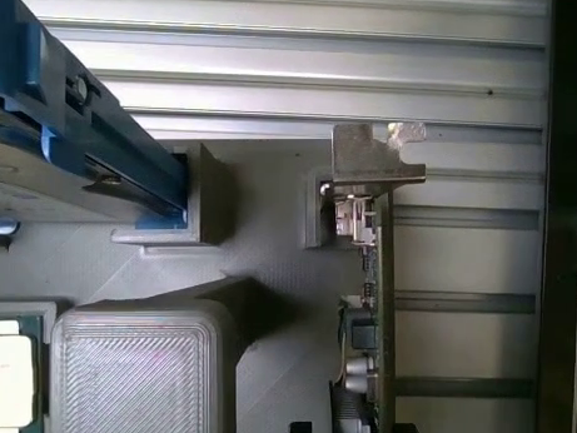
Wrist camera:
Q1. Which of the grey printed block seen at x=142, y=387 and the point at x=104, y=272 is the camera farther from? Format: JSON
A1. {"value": "point at x=104, y=272"}

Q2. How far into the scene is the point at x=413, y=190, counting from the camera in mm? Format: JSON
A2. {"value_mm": 228}

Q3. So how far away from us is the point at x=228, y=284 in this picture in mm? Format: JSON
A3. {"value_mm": 187}

